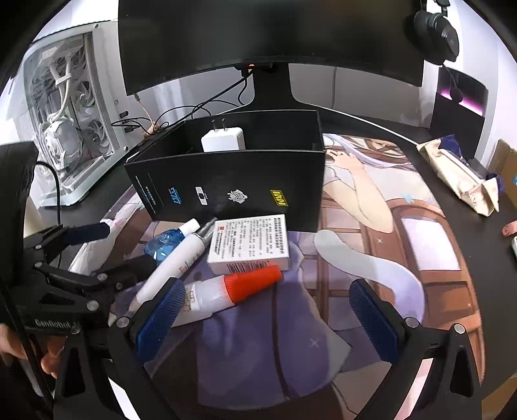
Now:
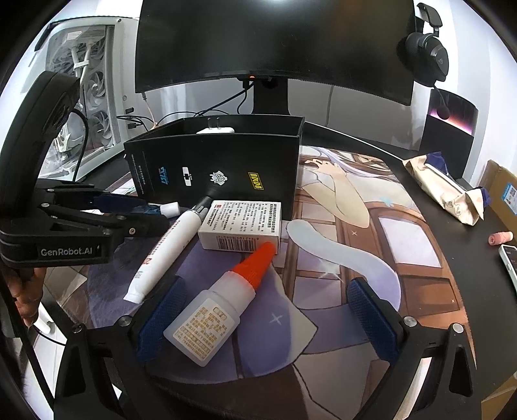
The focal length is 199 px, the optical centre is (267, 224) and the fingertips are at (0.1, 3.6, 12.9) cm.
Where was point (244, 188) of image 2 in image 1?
[266, 205]
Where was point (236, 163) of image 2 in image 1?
[255, 181]
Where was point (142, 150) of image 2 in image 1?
[146, 172]
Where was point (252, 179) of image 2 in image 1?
[275, 196]
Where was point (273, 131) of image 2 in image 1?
[289, 135]
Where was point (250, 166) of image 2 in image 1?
[272, 184]
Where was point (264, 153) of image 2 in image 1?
[286, 170]
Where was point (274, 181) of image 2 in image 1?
[299, 197]
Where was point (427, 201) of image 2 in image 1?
[443, 190]
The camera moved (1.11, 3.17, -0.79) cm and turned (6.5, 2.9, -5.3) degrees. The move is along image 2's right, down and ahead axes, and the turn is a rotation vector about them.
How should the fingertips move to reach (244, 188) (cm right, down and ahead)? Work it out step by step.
Match in image 1: (266, 205)
Lens distortion: small
With the camera's turn undone = (266, 205) rotated by (-6.5, -2.9, 5.3) degrees = (257, 227)
Disparity in y = 227 - 188 = 39 px
Pixels from centre = 227 - 224 = 3 px
Depth = (focal length × move down - pixels from centre × move ahead) / disparity = (199 × 3.17 - 3 × (-0.79)) / 39 = (630.83 - (-2.37)) / 39 = 633.2 / 39 = 16.2 cm
Right of the camera = (x - centre x) × depth / focal length = (244 - 267) × 16.2 / 199 = -1.9 cm
Down from the camera = (y - centre y) × depth / focal length = (188 - 224) × 16.2 / 199 = -2.9 cm
Offset = (right, down, depth) - fingertips = (-1.9, -2.9, 16.2) - (0.1, 3.6, 12.9) = (-2.0, -6.5, 3.3) cm
Would the fingertips close on that exact spot? no
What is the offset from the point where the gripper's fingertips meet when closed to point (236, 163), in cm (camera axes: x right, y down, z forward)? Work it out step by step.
Match in image 1: (255, 181)
Lens distortion: small
With the camera's turn undone = (255, 181) rotated by (-6.5, -2.9, 5.3) degrees = (248, 203)
Disparity in y = 203 - 163 = 40 px
Pixels from centre = 203 - 224 = -21 px
Depth = (focal length × move down - pixels from centre × move ahead) / disparity = (199 × 3.17 - (-21) × (-0.79)) / 40 = (630.83 - 16.59) / 40 = 614.24 / 40 = 15.4 cm
Right of the camera ≈ -2.5 cm
Down from the camera ≈ -4.9 cm
Offset = (right, down, depth) - fingertips = (-2.5, -4.9, 15.4) - (0.1, 3.6, 12.9) = (-2.6, -8.5, 2.5) cm
Would the fingertips close on that exact spot? no
